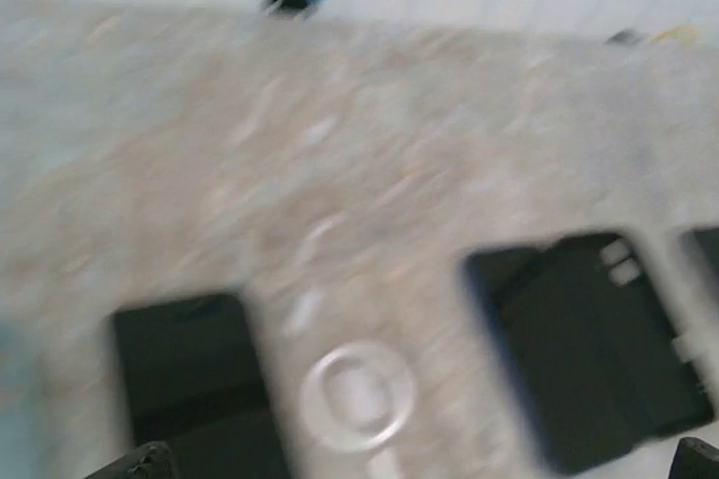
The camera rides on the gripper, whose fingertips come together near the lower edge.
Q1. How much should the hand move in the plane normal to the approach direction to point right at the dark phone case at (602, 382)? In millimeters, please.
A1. right 114 millimeters, down 124 millimeters

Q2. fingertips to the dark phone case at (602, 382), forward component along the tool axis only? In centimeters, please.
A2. 18.9 centimeters

